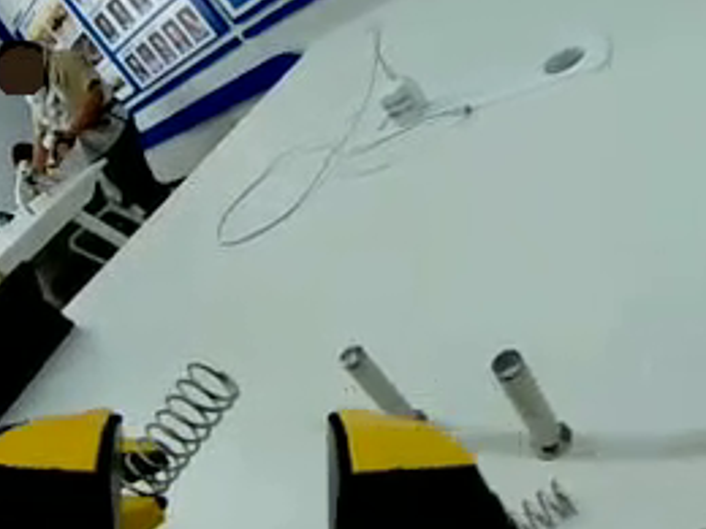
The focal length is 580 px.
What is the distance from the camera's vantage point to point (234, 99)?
3343mm

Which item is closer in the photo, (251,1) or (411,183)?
(411,183)

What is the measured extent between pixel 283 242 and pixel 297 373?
0.19 m

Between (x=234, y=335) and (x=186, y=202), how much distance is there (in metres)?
0.46

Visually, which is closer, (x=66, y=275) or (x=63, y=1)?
(x=66, y=275)

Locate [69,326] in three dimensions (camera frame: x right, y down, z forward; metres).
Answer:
(-0.366, 0.095, 0.686)

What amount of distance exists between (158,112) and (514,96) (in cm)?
378.7

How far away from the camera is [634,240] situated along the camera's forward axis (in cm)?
27.2

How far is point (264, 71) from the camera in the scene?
306.9 cm

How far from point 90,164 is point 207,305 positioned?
2164 mm

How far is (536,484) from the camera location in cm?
21.2

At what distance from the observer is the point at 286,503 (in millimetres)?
278

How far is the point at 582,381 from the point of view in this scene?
23.5cm

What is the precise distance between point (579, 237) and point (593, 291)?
44 millimetres

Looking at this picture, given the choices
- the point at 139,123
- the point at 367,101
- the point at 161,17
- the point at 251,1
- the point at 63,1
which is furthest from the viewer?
the point at 139,123

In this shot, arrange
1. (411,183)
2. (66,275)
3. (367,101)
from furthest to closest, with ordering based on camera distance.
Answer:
(66,275) → (367,101) → (411,183)

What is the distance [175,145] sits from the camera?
4021mm

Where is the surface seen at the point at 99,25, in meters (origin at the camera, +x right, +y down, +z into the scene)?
(-1.691, -1.593, 3.323)

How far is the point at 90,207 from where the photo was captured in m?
2.26

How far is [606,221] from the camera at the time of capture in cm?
29.6

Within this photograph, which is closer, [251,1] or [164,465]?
[164,465]

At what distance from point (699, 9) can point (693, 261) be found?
10.14 inches

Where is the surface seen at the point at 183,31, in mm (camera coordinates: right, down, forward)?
(-987, -1380, 3070)
